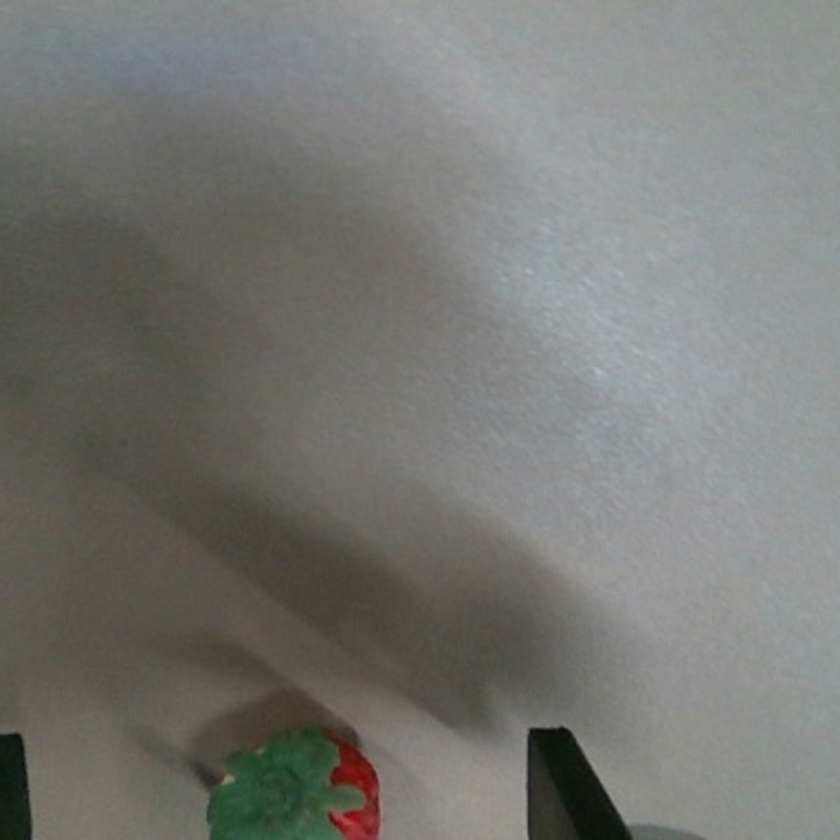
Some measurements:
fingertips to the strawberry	0.6 inches
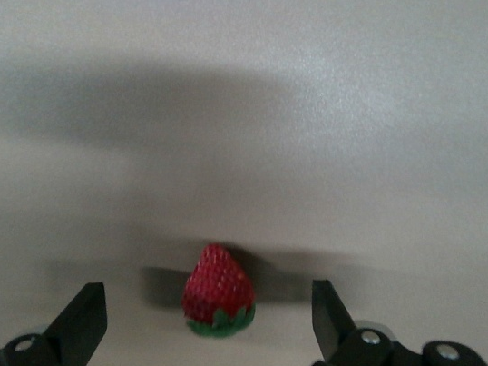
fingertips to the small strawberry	0.8 inches
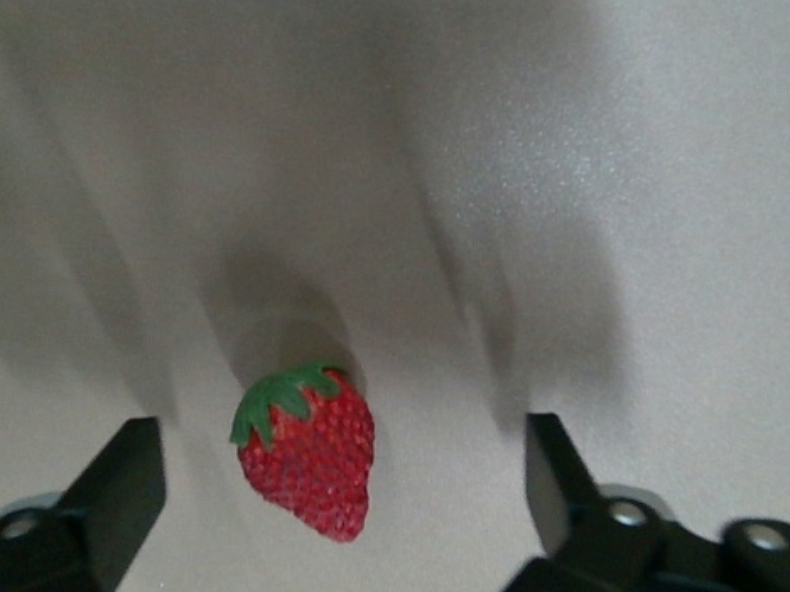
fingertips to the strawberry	1.2 inches
